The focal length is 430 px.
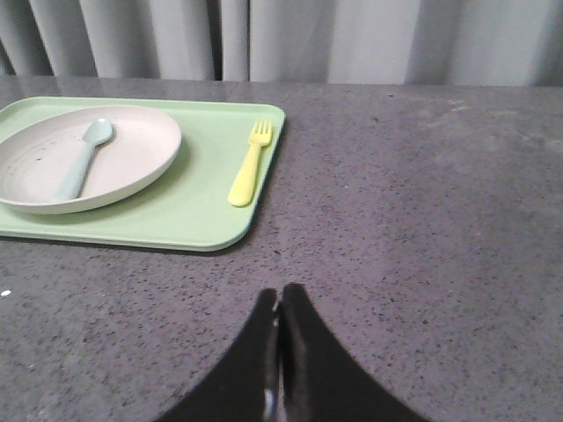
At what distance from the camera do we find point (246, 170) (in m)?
0.440

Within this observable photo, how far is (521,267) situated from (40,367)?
0.348 metres

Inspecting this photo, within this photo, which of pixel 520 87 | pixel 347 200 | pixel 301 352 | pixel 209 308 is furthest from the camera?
pixel 520 87

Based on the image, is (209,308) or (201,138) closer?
(209,308)

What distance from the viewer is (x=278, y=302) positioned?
4.06 inches

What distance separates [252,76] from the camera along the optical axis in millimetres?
655

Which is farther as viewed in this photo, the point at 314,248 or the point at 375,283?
the point at 314,248

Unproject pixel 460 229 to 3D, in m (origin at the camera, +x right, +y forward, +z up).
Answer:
(0.155, 0.373, -0.024)

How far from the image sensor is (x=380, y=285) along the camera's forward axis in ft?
1.069

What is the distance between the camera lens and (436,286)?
32.3cm

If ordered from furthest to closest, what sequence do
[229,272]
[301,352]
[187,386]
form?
[229,272] > [187,386] > [301,352]

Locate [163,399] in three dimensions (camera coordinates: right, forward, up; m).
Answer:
(-0.069, 0.262, -0.119)

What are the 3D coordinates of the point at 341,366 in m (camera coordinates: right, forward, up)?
(0.011, 0.076, -0.029)

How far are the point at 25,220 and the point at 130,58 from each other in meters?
0.383

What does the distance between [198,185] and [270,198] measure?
77 millimetres

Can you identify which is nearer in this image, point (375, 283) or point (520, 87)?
point (375, 283)

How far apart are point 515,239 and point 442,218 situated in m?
0.058

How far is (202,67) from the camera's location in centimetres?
66.4

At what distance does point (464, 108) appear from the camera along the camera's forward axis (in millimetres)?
554

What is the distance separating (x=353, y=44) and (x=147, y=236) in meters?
0.417

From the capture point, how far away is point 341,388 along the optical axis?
0.225ft

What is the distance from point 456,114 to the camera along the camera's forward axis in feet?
1.775

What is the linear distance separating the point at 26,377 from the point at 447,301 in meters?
0.285
